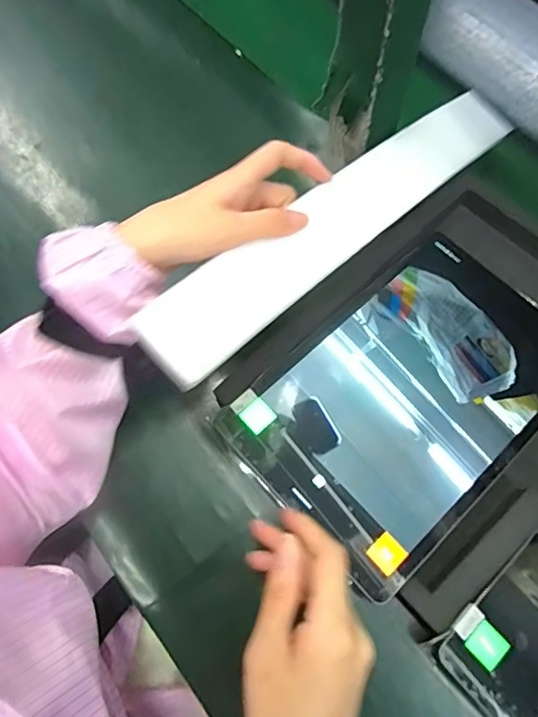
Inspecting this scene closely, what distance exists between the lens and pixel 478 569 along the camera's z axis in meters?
0.36

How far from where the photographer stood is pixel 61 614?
1.055ft

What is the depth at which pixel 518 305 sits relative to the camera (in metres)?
0.44

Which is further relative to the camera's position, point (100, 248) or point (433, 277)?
point (433, 277)

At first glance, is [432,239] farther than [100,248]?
Yes

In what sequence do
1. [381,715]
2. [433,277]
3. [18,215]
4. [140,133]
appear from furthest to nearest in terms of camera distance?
1. [140,133]
2. [18,215]
3. [433,277]
4. [381,715]

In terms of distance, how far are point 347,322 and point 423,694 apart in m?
0.27

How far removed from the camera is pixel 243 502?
41.6 centimetres

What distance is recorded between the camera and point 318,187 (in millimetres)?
367

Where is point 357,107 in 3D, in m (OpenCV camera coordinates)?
(0.066, -0.188, 0.393)

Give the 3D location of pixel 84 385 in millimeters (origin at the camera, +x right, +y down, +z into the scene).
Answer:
(-129, 18, 371)

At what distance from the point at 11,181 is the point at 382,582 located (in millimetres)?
496

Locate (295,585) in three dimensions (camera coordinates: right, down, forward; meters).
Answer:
(0.014, 0.120, 0.291)

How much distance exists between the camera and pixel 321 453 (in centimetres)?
38.9

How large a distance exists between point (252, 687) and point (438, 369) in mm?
251

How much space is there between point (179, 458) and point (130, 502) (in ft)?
0.17

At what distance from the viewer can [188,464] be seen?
0.42 metres

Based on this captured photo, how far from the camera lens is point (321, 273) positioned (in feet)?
1.15

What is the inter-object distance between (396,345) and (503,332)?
0.284 ft

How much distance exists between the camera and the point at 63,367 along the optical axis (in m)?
0.36

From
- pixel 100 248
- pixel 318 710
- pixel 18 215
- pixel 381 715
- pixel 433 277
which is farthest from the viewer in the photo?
pixel 18 215

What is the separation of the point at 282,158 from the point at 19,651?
1.074ft
